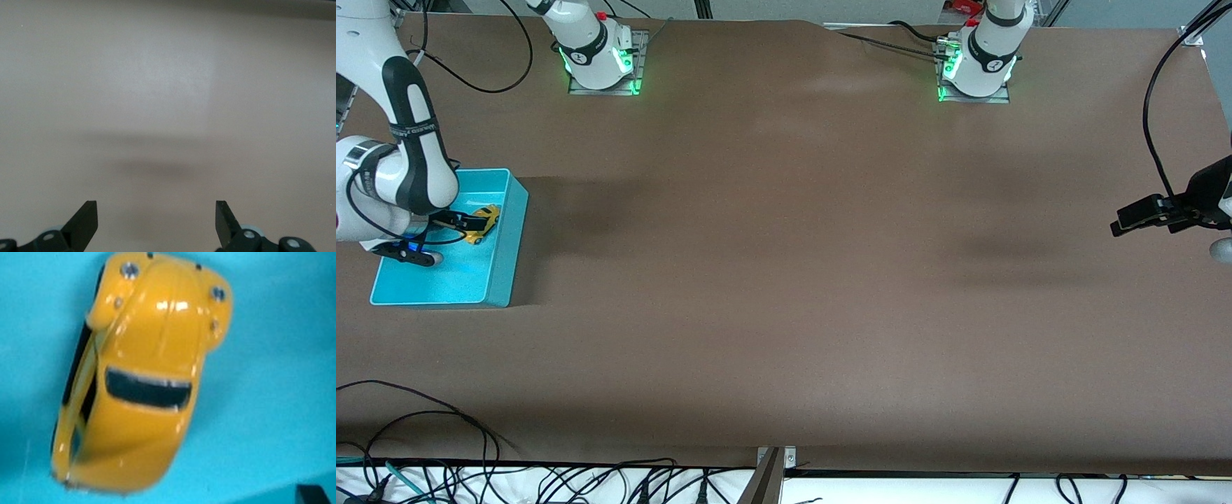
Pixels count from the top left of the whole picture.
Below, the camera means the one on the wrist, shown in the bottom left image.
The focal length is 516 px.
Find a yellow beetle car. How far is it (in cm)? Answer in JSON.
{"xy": [140, 370], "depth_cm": 17.8}
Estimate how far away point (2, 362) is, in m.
0.201
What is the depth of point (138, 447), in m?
0.186
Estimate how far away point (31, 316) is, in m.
0.194
